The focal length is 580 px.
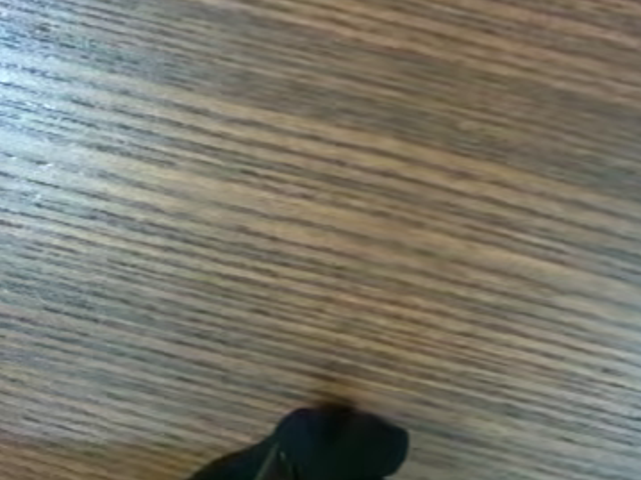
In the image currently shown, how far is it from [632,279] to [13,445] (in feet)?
0.358

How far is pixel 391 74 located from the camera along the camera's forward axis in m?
0.091

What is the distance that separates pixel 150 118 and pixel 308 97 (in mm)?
26

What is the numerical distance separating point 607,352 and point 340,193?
0.051m

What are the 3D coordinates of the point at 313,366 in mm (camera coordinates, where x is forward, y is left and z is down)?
(97, 1, 21)

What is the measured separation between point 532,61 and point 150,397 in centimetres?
8.3

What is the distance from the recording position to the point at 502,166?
9.1 centimetres

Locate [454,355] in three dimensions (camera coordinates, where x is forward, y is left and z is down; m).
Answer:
(0.095, -0.022, 0.019)

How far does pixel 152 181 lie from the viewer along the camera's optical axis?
0.095 meters

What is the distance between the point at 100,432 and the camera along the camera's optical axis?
0.329ft

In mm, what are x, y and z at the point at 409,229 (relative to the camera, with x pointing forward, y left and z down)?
(93, -14, -2)

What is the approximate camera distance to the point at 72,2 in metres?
0.093

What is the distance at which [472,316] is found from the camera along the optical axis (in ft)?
0.308

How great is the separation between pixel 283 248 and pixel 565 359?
50 millimetres

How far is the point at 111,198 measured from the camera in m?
0.096

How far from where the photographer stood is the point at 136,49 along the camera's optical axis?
0.307ft

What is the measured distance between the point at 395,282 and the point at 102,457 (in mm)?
59

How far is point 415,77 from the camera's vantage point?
9.1 cm
